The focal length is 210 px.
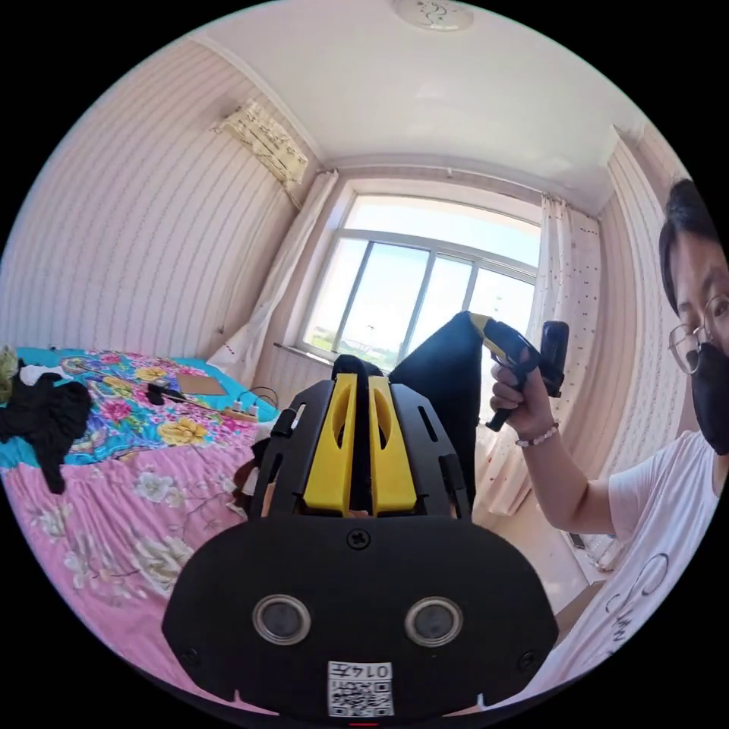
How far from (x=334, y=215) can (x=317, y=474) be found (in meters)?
2.374

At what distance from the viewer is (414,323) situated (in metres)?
1.707

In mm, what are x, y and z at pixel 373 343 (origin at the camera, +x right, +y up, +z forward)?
(73, 245, 1840)

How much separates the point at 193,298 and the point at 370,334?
1537 millimetres

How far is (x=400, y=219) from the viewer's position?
1.776 meters

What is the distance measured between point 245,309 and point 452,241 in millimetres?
2031

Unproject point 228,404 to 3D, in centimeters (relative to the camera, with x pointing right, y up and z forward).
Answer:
(-81.4, -19.3, 111.2)

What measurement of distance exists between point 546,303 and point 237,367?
2.591 meters

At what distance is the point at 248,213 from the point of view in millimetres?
1394

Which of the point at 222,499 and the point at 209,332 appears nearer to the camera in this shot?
the point at 222,499

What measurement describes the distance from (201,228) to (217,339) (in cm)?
97.4

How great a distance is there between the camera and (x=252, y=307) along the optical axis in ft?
6.142

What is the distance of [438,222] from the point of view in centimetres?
166.4

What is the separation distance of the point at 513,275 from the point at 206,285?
2593 millimetres

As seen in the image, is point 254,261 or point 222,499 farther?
point 254,261

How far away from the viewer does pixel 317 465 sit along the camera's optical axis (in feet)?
0.232

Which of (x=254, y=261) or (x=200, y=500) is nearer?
(x=200, y=500)

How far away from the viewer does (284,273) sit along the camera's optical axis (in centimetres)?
171.4

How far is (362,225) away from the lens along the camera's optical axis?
189.2 cm

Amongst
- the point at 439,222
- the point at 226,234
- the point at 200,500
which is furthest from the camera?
the point at 439,222

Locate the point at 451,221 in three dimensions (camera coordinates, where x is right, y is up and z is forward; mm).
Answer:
(810, 1419, 1628)

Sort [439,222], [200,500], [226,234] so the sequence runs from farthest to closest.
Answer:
1. [439,222]
2. [226,234]
3. [200,500]

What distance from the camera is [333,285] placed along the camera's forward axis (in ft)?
6.423
